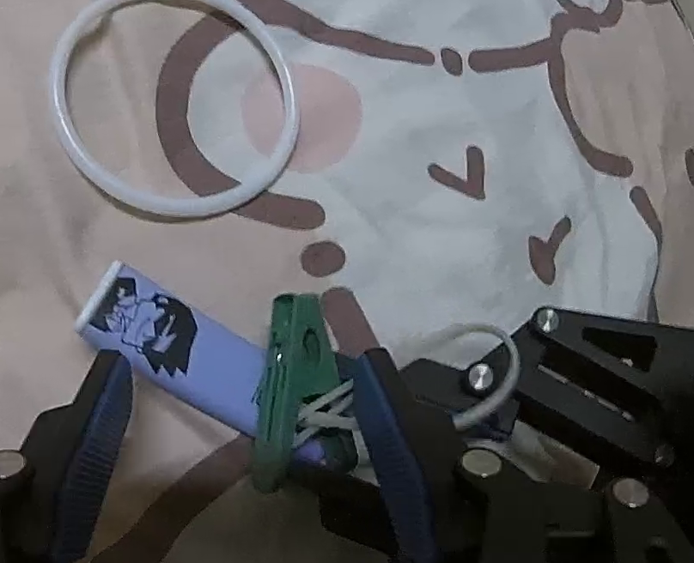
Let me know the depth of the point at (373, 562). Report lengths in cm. 15.8 cm
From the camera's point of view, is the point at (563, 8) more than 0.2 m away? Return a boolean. true
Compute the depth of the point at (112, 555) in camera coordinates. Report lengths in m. 0.124 m
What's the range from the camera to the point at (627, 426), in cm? 13.1 cm
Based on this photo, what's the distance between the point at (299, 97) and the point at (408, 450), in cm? 12.8 cm
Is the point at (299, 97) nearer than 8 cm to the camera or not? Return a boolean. false
